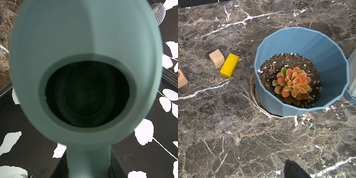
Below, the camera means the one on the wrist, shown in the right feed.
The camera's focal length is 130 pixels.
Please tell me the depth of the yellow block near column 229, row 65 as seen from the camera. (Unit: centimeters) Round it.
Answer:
33
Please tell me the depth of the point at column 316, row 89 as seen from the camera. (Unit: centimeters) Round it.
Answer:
28
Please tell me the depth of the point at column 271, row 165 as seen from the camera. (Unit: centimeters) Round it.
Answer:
28
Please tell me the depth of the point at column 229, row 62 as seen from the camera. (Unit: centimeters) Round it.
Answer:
34
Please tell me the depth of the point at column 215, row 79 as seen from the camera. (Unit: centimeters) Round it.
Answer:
33
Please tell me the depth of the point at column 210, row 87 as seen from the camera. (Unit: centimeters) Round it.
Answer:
32
